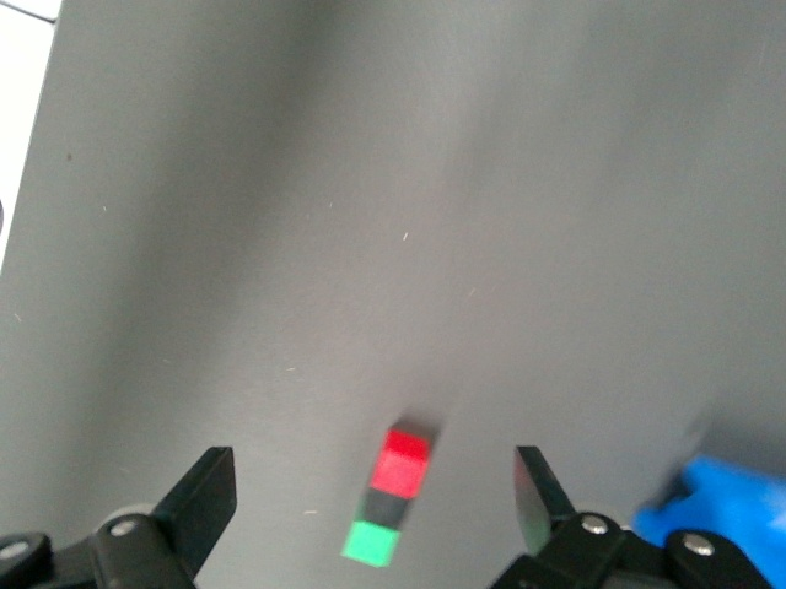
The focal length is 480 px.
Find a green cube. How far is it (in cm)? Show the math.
Pixel: (372, 542)
Opposite edges: (347, 536), (394, 551)
Apparent size = √((394 − 347)² + (551 − 536)²) = 49 px
True size ≈ 4.3 cm
Distance from the camera = focal length × true size ÷ apparent size = 480 × 4.3 ÷ 49 = 42.1 cm
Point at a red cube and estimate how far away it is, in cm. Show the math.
Pixel: (402, 463)
Opposite edges: (392, 493), (412, 434)
Apparent size = √((412 − 392)² + (493 − 434)²) = 62 px
True size ≈ 5.0 cm
Distance from the camera = focal length × true size ÷ apparent size = 480 × 5.0 ÷ 62 = 38.7 cm
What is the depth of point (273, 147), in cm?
37.3
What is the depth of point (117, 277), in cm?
39.4
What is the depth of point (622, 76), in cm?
35.5
